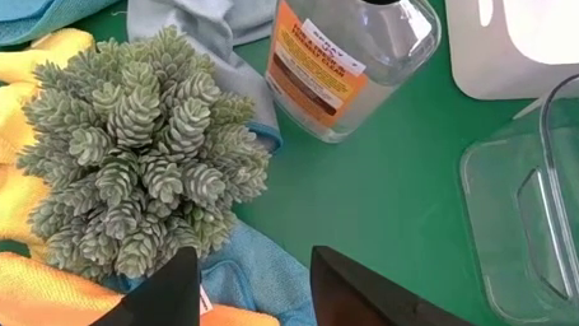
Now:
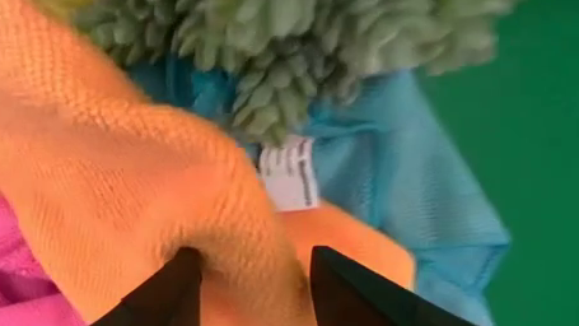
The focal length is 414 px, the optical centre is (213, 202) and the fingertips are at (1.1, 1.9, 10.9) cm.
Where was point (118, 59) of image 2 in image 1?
[95, 280]
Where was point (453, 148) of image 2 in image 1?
[287, 249]
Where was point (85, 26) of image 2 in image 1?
[79, 272]
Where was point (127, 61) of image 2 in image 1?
[99, 279]
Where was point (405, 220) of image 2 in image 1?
[269, 300]
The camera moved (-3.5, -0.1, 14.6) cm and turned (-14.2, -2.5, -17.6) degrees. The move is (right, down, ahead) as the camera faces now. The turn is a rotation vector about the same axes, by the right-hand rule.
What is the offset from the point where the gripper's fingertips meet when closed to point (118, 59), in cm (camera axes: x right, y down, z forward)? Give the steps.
Same point in image 1: (95, 280)
Lens distortion: small
With the camera's turn undone = (95, 280) rotated by (14.2, 2.5, 17.6) degrees = (113, 142)
Parallax in y = 142 − 59 = 83 px
Pixels from centre = 142 − 202 = -60 px
Depth = (focal length × move down − pixels from centre × move ahead) / parallax = (414 × (-0.1) − (-60) × 14.6) / 83 = (-41.4 − (-876)) / 83 = 834.6 / 83 = 10.1 cm
Right of the camera = (x − centre x) × depth / focal length = (118 − 213) × 10.1 / 414 = -2.3 cm
Down from the camera = (y − centre y) × depth / focal length = (59 − 202) × 10.1 / 414 = -3.5 cm
Offset = (right, down, depth) − fingertips = (-2.3, -3.5, 10.1) − (1.1, 1.9, 10.9) = (-3.4, -5.4, -0.8) cm
Would the fingertips close on that exact spot? no
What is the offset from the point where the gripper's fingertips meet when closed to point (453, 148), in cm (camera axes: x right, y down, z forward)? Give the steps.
Same point in image 1: (287, 249)
Lens distortion: small
With the camera's turn undone = (287, 249) rotated by (14.2, 2.5, 17.6) degrees = (303, 171)
Parallax in x = 303 − 453 = -150 px
Pixels from centre = 303 − 213 = 90 px
Depth = (focal length × move right − pixels from centre × move ahead) / parallax = (414 × (-3.5) − 90 × 14.6) / (-150) = (-1449 − 1314) / (-150) = -2763 / (-150) = 18.4 cm
Right of the camera = (x − centre x) × depth / focal length = (453 − 213) × 18.4 / 414 = 10.7 cm
Down from the camera = (y − centre y) × depth / focal length = (148 − 202) × 18.4 / 414 = -2.4 cm
Offset = (right, down, depth) − fingertips = (10.7, -2.4, 18.4) − (1.1, 1.9, 10.9) = (9.6, -4.3, 7.5) cm
Would the fingertips close on that exact spot? no
